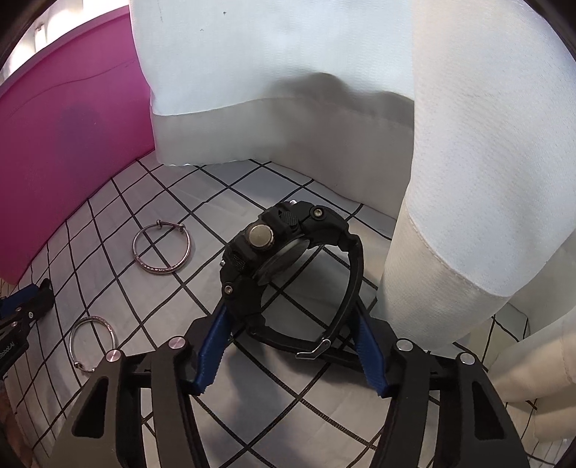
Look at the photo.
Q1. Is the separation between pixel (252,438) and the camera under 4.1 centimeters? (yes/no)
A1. no

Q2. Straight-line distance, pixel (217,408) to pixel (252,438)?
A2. 2.4 centimeters

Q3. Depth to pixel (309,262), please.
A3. 14.1 centimeters

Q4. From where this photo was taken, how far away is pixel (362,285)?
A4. 13.1 centimeters

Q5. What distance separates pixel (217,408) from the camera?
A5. 8.8 centimeters

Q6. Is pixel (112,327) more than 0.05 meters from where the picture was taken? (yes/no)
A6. yes

